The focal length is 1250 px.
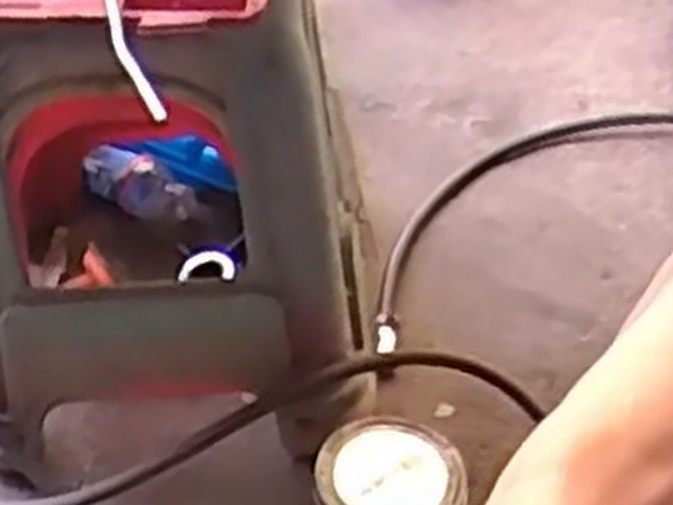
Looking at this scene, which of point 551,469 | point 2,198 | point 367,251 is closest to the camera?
point 551,469

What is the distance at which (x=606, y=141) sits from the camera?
1542 mm

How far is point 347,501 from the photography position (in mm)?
1051

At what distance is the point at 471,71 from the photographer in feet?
5.601

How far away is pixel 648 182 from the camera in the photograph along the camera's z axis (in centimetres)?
150.3

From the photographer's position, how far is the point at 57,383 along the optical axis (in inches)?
43.03

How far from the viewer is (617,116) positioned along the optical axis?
158.4 cm

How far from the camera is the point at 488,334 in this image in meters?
1.331

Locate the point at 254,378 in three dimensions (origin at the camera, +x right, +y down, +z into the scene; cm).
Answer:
(-7.3, 11.3, 110.9)

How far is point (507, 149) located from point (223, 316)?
59.4 cm

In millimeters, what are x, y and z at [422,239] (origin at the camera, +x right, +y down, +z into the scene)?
(97, -15, 1420)

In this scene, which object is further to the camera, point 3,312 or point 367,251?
point 367,251

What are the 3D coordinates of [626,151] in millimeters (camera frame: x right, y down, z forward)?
(348, -121, 1528)

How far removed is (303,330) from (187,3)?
0.386 metres

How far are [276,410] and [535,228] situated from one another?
1.481 ft

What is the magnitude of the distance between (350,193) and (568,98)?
54.4cm

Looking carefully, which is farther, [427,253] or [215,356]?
[427,253]

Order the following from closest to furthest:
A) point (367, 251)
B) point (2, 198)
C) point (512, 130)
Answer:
point (2, 198)
point (367, 251)
point (512, 130)

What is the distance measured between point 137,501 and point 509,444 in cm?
37.0

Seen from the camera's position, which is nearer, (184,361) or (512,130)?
(184,361)

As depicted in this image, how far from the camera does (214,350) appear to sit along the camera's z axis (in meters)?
1.070

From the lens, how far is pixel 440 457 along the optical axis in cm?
111.6
